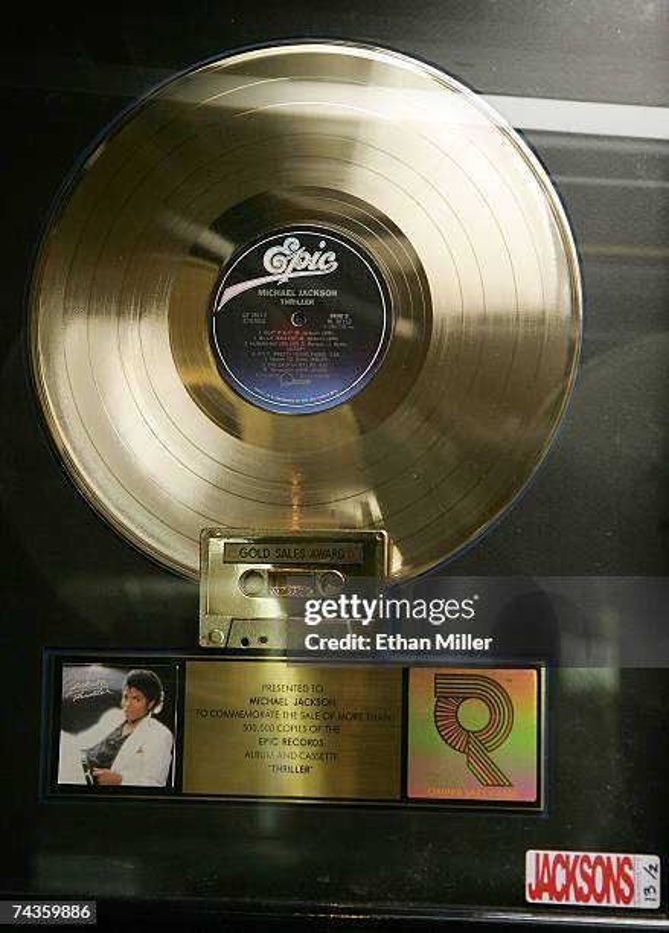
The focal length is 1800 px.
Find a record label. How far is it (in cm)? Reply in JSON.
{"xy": [299, 320], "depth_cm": 99.8}
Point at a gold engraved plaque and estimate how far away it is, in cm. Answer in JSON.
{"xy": [293, 731], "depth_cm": 98.8}
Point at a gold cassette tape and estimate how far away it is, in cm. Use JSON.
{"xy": [278, 580], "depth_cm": 98.4}
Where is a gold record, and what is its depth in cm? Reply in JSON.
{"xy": [351, 194], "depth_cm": 99.2}
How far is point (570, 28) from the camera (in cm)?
99.7
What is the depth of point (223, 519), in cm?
98.9
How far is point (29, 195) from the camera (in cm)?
101.4
